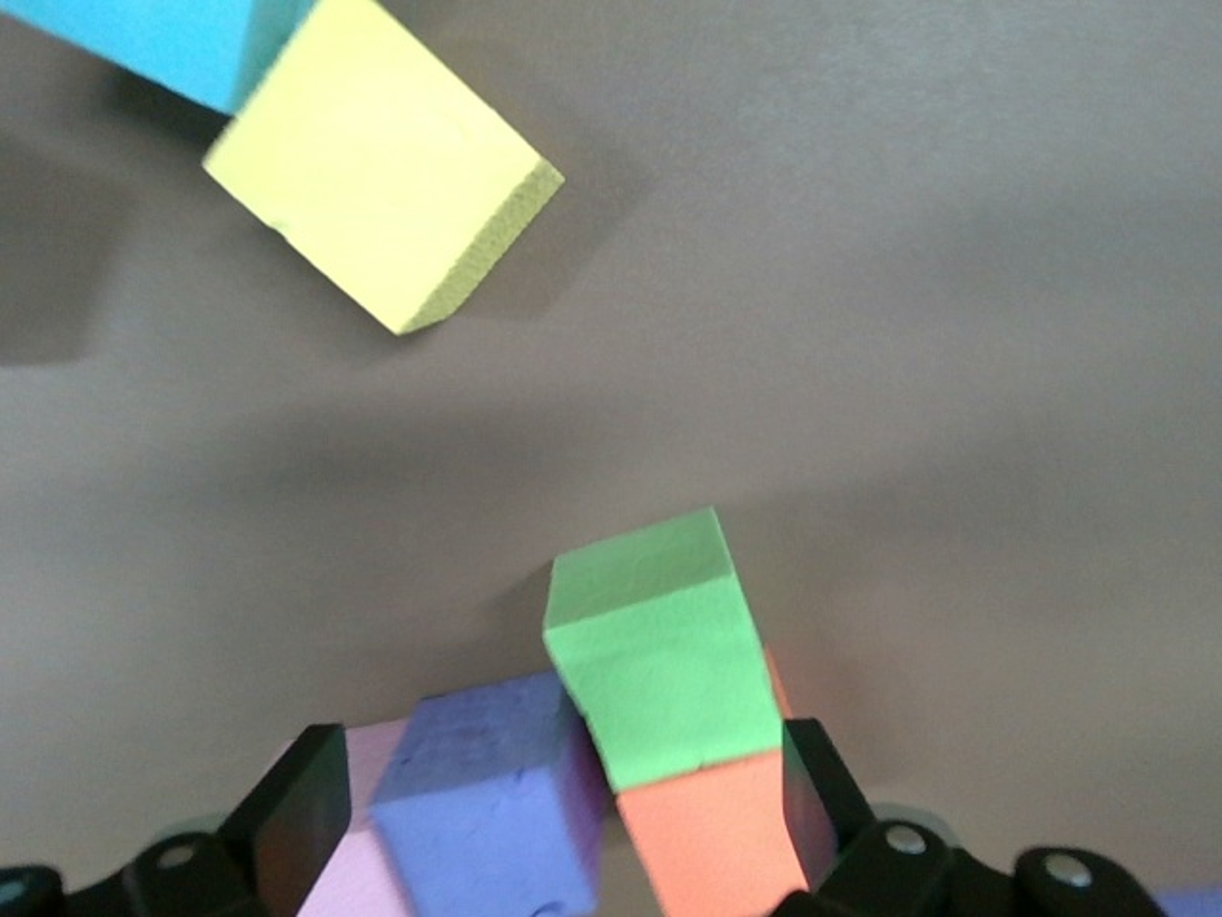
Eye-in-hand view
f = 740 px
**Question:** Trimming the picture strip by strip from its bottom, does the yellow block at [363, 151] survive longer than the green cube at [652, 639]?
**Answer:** yes

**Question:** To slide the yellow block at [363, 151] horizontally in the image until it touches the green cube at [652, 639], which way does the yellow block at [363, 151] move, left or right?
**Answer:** right

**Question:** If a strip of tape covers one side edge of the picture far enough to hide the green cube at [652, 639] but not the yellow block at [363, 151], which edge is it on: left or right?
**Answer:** right

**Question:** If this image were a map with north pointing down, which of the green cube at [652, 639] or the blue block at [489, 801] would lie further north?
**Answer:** the blue block

